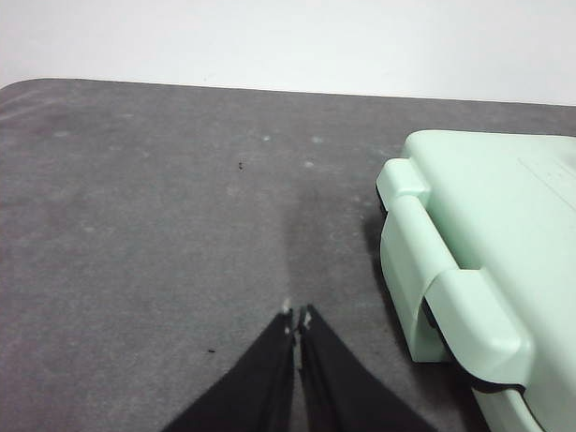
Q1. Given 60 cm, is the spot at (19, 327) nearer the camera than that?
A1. yes

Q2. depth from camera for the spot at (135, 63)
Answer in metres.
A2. approximately 0.646 m

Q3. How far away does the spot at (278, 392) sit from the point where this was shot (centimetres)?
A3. approximately 9.0 cm

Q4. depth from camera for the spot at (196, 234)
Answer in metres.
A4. approximately 0.347 m

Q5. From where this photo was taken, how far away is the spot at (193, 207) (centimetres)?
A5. approximately 38.0 cm

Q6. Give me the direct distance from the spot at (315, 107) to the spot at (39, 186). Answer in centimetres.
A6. approximately 38.2 cm

